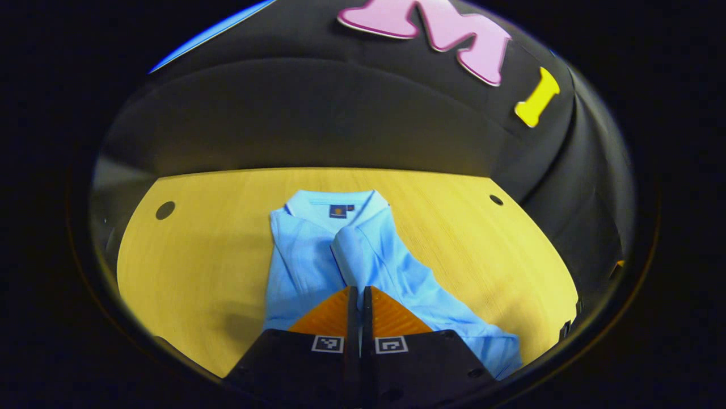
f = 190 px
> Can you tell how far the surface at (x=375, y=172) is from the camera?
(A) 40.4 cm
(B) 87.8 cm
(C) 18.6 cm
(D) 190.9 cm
A
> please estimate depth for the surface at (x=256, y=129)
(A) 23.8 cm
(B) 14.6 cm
A
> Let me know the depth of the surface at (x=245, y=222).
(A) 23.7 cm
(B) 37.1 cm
A
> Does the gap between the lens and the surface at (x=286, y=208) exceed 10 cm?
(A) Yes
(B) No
A
